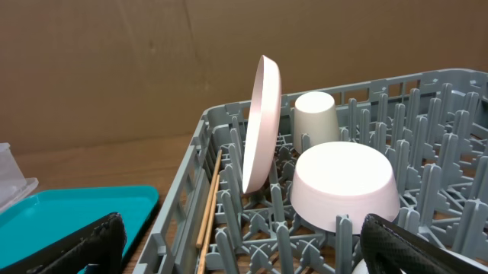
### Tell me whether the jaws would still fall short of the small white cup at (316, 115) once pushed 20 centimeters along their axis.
yes

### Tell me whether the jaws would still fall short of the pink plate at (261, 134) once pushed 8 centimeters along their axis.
yes

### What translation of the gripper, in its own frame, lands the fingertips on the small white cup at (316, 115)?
Go 4.1 inches to the right, 1.9 inches down and 10.2 inches forward.

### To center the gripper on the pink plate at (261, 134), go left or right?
Pretty sure it's right.

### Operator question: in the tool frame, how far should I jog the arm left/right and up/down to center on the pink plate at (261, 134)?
The in-plane displacement from the gripper axis to the pink plate at (261, 134) amounts to 0.8 inches to the right and 1.3 inches down.

